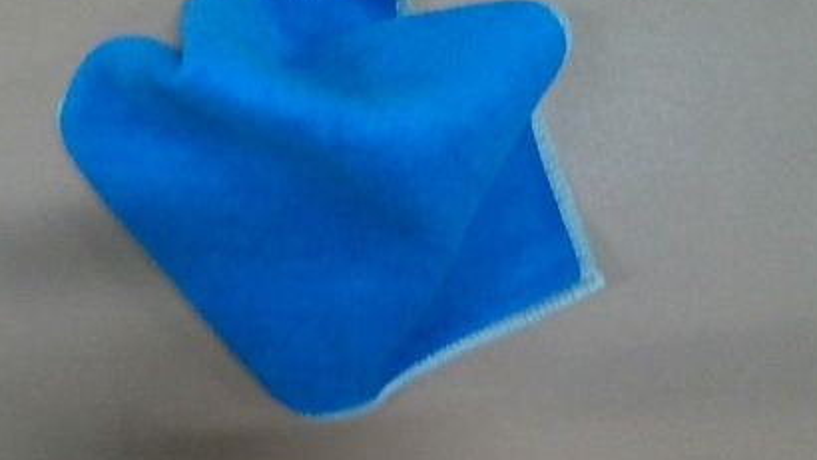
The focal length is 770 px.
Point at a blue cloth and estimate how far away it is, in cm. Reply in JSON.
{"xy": [335, 170], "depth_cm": 22.8}
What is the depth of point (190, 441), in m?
0.31
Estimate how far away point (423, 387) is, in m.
0.31
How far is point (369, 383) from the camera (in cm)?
29.5
